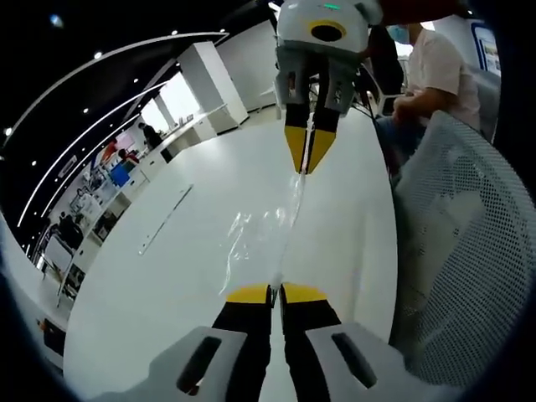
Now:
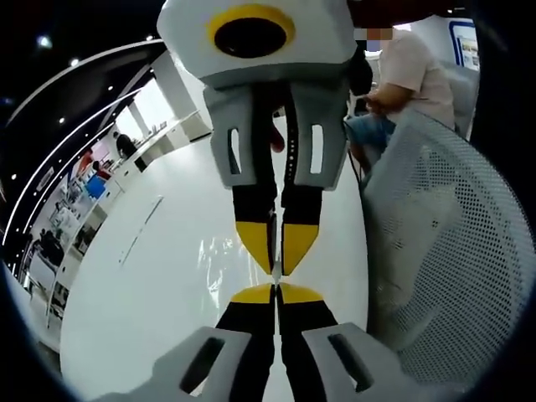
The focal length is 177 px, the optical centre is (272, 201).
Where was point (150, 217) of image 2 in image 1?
[175, 206]
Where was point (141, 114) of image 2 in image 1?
[167, 106]
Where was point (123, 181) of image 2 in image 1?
[148, 170]
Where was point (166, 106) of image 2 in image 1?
[192, 99]
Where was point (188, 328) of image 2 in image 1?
[206, 318]
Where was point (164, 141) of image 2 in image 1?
[191, 133]
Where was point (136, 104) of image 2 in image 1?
[162, 96]
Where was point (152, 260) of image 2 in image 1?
[175, 249]
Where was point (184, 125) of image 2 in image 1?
[211, 118]
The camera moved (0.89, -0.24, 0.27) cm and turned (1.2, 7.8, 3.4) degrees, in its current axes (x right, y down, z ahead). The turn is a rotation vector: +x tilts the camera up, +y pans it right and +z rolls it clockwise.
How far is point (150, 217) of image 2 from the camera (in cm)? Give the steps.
Match in image 1: (175, 206)
Lens distortion: too large to triangulate
Depth by eye ~ 46.9 cm
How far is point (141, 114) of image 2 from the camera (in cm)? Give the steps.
Match in image 1: (167, 106)
Lens distortion: too large to triangulate
Depth by eye ~ 422.5 cm
